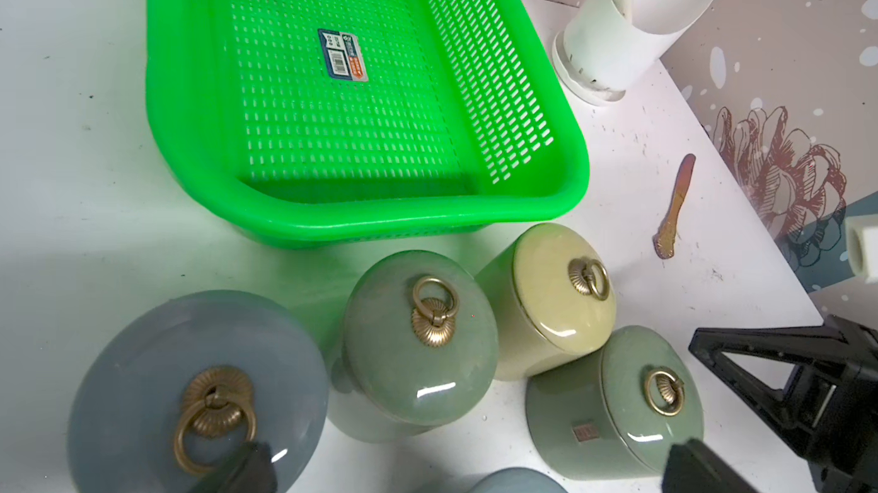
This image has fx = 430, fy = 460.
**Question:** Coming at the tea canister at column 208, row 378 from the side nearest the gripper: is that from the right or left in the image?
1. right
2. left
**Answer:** 1

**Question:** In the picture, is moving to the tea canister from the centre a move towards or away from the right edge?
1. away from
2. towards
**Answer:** 1

